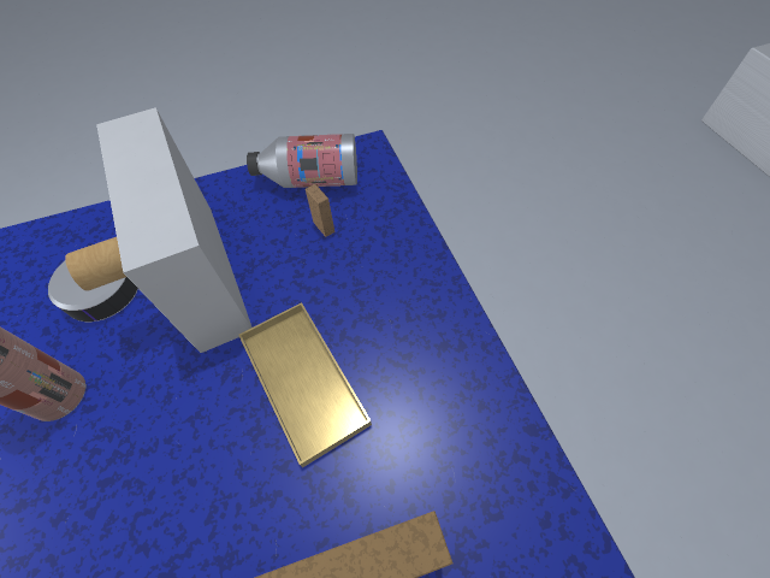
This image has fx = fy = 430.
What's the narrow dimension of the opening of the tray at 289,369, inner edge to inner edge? 70 mm.
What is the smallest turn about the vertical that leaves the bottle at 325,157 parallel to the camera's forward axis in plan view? 89°.
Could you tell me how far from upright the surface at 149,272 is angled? 0°.
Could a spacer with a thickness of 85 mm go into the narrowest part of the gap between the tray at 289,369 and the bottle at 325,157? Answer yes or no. Yes.
